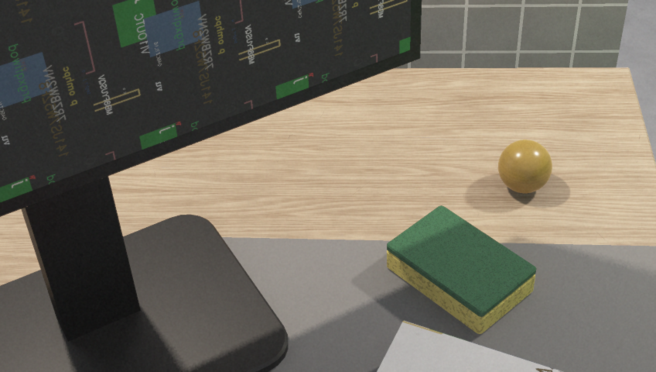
camera to the ball @ (524,166) distance pls
I need it in meters. Leave out the unit.
Answer: 0.820
How far into the scene is the sponge @ (460,268), counting from the camera in meters? Leave out the unit.
Answer: 0.755
What depth would a depth sensor at the camera report for the surface at (342,276) in meters? Leave out the unit.
Answer: 0.788
Give the depth of the surface at (407,240) relative to the camera. I need it in meters. Leave out the unit.
Answer: 0.777
Tell me how far into the scene the surface at (524,45) sits, measured from the camera. I need it in meters. Leave out the unit.
Answer: 1.059
Please compute the straight-line distance between the ball @ (524,166) and the sponge @ (460,268). I need it in meters. Leave out the unit.
Answer: 0.115
camera to the surface at (183,228) distance pls
I need it in meters. Leave out the unit.
Answer: 0.818
